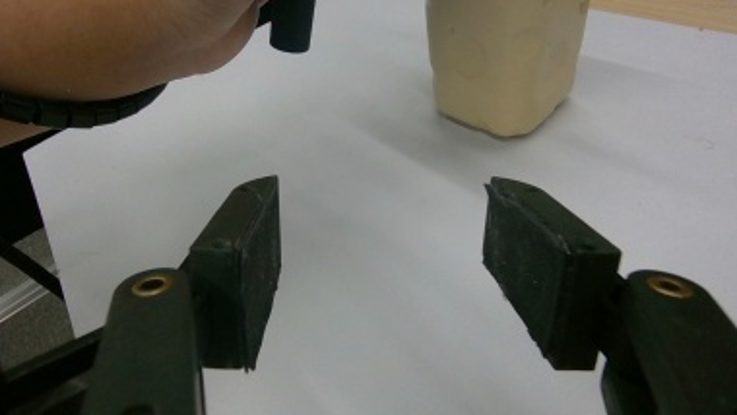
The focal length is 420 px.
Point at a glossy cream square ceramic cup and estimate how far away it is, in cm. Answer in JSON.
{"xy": [507, 8], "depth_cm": 22.6}
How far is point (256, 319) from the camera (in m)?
0.080
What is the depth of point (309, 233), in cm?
27.4
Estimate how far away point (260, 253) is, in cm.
8.3
